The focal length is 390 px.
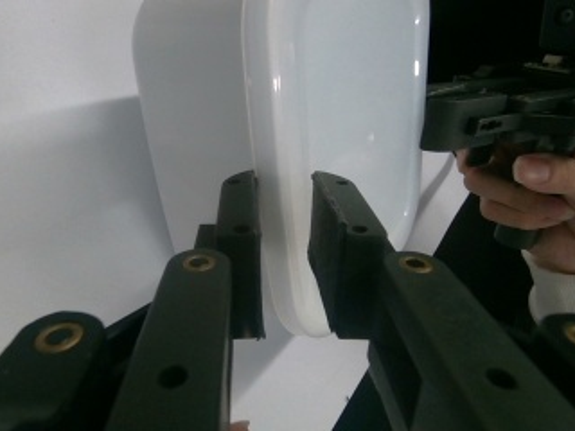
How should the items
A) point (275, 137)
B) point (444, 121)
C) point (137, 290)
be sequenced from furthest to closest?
point (444, 121) > point (137, 290) > point (275, 137)

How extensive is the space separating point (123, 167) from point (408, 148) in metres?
0.127

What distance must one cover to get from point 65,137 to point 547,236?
28.6 centimetres

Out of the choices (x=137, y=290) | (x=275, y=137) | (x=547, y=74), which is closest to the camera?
(x=275, y=137)

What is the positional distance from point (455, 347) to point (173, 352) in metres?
0.038

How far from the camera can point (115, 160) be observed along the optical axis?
14.9 centimetres

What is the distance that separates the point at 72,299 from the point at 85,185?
4.1 cm

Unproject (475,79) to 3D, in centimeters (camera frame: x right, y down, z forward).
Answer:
(9.7, -7.1, 20.9)

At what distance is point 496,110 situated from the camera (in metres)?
0.181

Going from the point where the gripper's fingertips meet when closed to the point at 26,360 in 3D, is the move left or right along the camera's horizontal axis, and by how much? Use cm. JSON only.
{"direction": "left", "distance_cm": 3.2}

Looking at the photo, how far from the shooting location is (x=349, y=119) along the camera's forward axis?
0.165 meters

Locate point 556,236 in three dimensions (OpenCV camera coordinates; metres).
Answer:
(0.174, 0.013, 0.265)

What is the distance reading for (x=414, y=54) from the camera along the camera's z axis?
6.79 inches

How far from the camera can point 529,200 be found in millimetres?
234

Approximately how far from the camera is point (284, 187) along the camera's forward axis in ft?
0.362

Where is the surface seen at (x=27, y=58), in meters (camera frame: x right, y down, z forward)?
(-0.095, -0.057, 0.135)

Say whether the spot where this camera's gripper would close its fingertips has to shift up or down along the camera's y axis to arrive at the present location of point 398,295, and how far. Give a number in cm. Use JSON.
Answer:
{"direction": "down", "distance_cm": 1.8}

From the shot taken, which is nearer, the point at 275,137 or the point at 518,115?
the point at 275,137

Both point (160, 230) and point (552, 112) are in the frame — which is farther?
point (552, 112)

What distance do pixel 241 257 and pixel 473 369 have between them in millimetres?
45

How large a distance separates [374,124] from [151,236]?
105 mm

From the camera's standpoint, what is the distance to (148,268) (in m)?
0.146

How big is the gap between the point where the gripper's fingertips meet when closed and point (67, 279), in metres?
0.075

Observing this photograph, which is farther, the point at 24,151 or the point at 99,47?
the point at 99,47

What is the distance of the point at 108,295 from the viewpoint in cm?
13.1

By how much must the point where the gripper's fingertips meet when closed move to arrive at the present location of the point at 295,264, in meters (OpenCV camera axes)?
(0.006, 0.020, 0.011)

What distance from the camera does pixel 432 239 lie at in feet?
1.231
